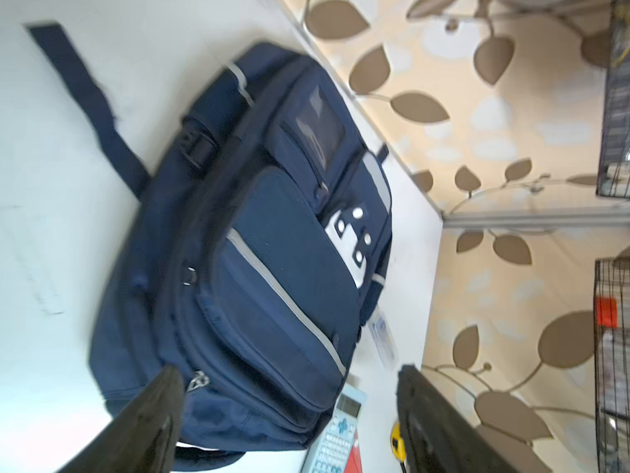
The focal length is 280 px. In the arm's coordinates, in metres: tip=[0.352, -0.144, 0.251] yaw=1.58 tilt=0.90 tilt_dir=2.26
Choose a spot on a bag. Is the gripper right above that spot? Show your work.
Bag: at (264, 255)
Spot straight below the gripper: (125, 297)
Error right in the image ≈ 0.108 m
Error up in the image ≈ 0.030 m
Image right, in the arm's axes = (cos(yaw), sin(yaw)) = (cos(1.58), sin(1.58)) = (-0.009, 1.000)
Image up, in the arm's axes = (-sin(yaw), cos(yaw)) = (-1.000, -0.009)
Move = error right × image right + error up × image up = 0.108 × (-0.009, 1.000) + 0.030 × (-1.000, -0.009) = (-0.031, 0.108) m
Goal = tip + move = (0.352, -0.144) + (-0.031, 0.108) = (0.321, -0.036) m
Length of the move = √((-0.031)² + 0.108²) = 0.112 m
Lined up (within 0.02 m)? 0.112 ≥ 0.02, so no
